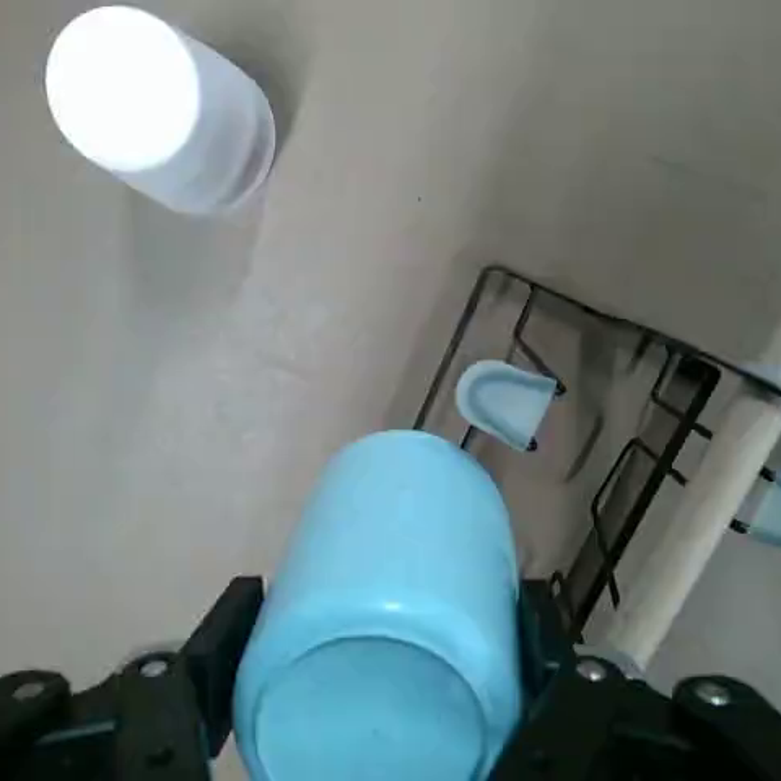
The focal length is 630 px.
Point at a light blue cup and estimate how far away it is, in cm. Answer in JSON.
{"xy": [379, 674], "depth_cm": 11.1}
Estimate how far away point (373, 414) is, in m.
0.335
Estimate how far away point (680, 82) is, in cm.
30.4
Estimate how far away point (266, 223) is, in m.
0.317
